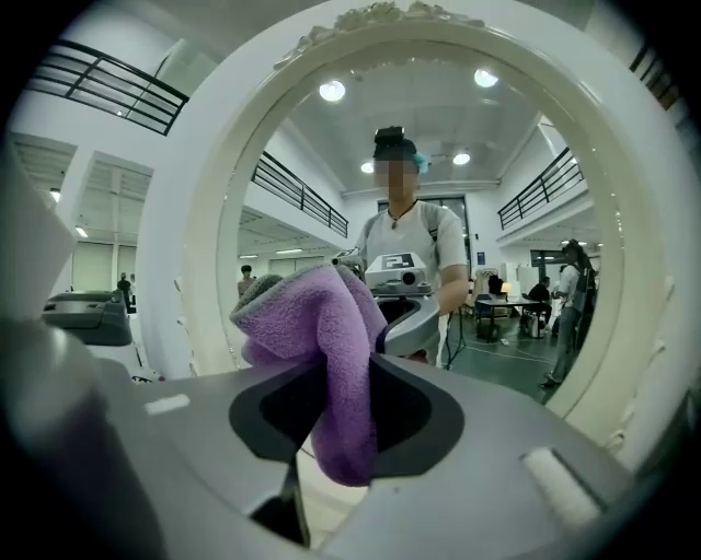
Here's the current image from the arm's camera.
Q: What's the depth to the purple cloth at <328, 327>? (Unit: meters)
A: ~0.1 metres
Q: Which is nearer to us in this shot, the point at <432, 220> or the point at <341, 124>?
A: the point at <432, 220>
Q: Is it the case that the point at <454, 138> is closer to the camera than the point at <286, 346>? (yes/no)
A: no
